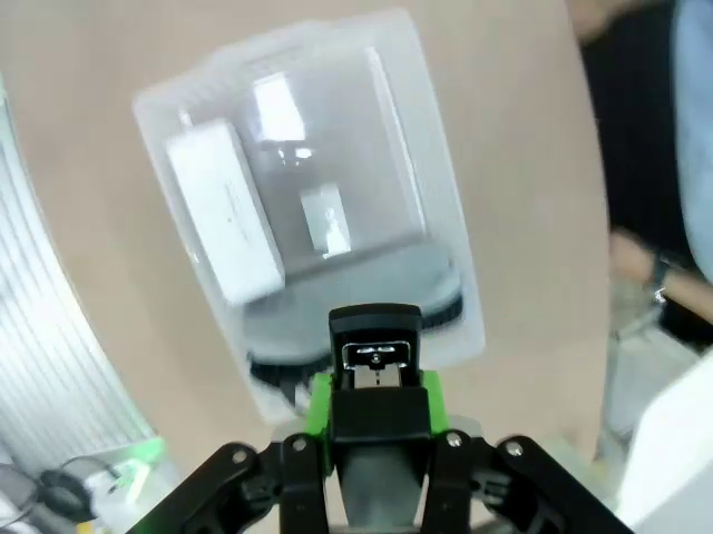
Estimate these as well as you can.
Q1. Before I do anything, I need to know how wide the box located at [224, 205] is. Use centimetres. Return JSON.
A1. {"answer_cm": 5.2}

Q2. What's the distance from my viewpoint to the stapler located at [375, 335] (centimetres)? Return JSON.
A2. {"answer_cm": 14.0}

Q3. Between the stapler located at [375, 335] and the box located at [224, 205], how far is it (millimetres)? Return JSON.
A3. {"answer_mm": 187}

